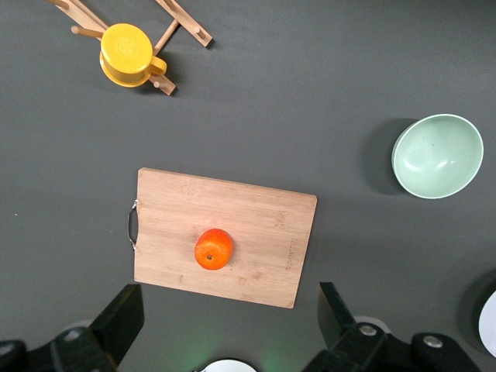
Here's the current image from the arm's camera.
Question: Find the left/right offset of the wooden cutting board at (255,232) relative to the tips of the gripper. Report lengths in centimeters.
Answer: 1.9 centimeters right.

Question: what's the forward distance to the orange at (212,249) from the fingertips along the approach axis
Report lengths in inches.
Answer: 13.9 inches.

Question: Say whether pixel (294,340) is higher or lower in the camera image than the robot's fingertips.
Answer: Lower.

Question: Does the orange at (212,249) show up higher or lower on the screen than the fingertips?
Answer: Higher.

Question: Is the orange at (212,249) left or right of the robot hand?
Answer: Left.

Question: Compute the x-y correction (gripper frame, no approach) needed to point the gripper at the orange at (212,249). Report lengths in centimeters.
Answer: 5.6 centimeters left, 7.4 centimeters down.

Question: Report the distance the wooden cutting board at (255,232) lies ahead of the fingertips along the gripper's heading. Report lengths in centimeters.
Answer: 40.1 centimeters.

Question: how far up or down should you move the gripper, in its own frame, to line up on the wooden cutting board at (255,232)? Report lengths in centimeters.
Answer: 5.5 centimeters down.

